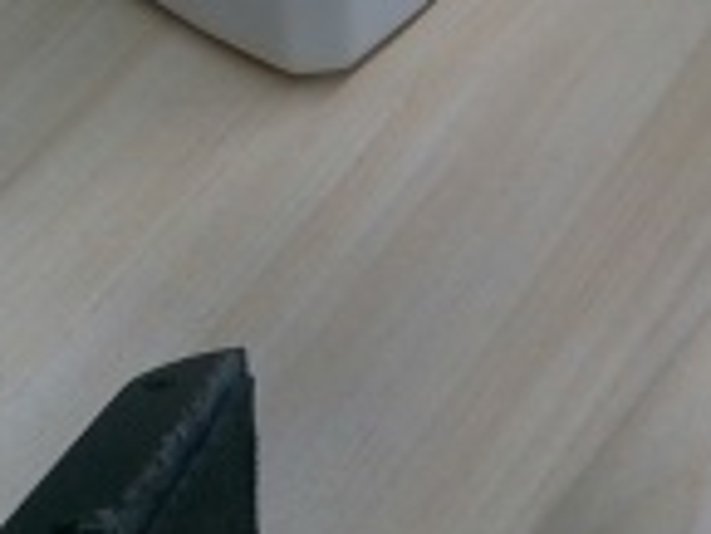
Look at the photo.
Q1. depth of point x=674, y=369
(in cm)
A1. 16.8 cm

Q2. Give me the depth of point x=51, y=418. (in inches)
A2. 6.6 in

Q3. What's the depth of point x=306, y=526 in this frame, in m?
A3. 0.158 m

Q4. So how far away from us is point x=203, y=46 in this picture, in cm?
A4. 20.3 cm

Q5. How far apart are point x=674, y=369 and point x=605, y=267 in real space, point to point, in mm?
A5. 21 mm

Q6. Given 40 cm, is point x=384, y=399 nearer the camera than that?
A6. Yep

